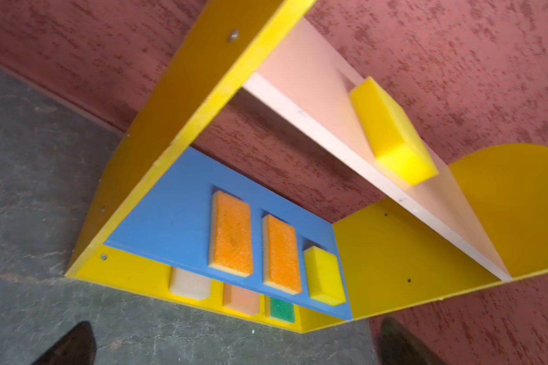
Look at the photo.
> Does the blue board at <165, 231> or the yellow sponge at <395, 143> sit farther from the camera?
the blue board
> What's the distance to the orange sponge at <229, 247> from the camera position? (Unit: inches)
16.7 inches
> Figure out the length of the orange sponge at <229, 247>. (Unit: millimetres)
116 millimetres
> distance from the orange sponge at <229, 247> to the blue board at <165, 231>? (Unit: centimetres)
9.8 centimetres
